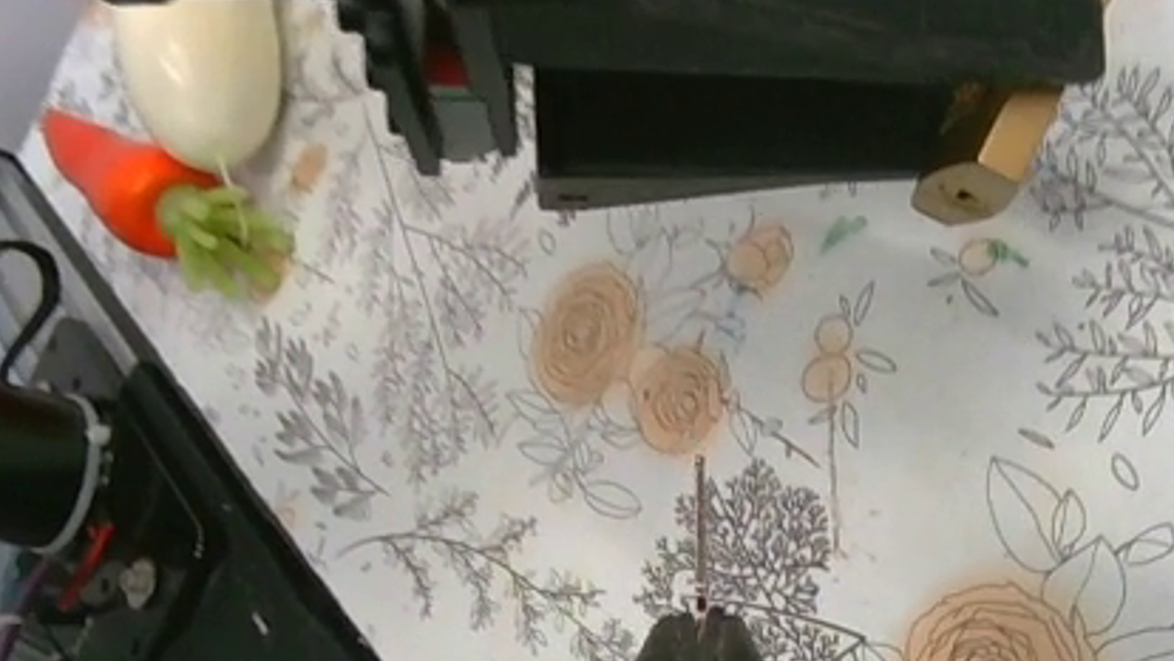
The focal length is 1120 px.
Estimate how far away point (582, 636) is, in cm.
27.9
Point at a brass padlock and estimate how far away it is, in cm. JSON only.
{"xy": [991, 131], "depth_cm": 15.3}
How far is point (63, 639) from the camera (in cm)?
45.4
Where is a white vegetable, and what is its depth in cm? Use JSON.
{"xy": [197, 55], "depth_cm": 39.5}
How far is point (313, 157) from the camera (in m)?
0.408
